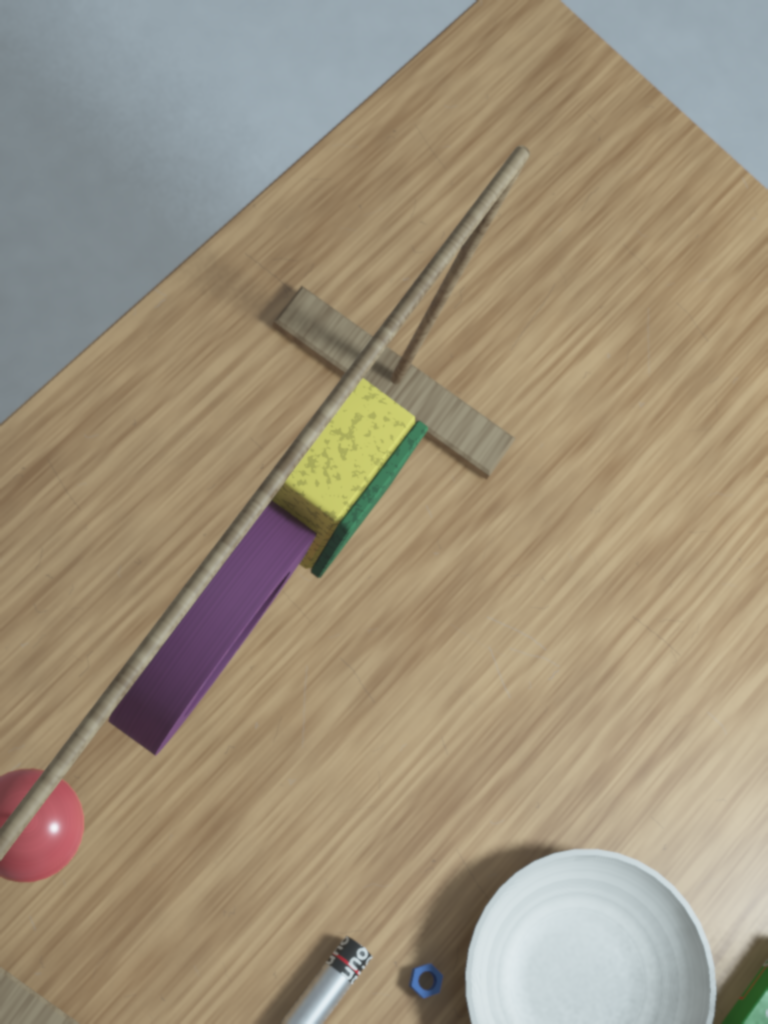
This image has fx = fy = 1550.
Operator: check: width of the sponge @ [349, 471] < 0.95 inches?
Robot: No.
